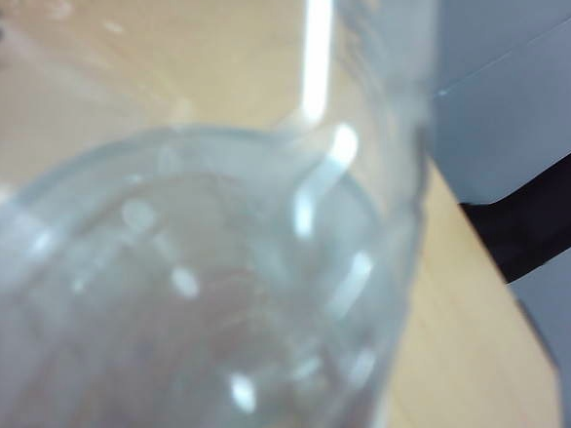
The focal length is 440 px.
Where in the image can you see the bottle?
[210,278]

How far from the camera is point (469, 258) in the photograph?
0.560m

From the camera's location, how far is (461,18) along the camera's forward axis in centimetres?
151.4

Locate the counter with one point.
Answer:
(453, 307)

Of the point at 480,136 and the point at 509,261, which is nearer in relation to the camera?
the point at 509,261

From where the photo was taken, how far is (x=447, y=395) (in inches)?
14.67

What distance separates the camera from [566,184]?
47.83 inches

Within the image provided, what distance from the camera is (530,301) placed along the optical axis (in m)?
1.693

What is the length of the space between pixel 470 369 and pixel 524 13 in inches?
55.85

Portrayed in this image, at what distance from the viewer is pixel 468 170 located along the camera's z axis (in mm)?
1698

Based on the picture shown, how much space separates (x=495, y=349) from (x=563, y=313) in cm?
142.7

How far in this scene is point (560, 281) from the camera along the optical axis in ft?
5.318

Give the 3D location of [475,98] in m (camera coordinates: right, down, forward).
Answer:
(0.680, -0.410, 1.596)

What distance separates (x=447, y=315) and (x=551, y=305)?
150.6cm

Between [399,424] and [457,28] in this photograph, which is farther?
[457,28]

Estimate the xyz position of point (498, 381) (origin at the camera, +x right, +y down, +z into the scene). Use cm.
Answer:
(22.4, 17.7, 46.9)

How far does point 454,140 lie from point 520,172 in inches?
10.19

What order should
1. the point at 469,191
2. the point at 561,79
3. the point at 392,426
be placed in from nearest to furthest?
1. the point at 392,426
2. the point at 561,79
3. the point at 469,191

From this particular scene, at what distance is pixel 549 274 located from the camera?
1.627 metres
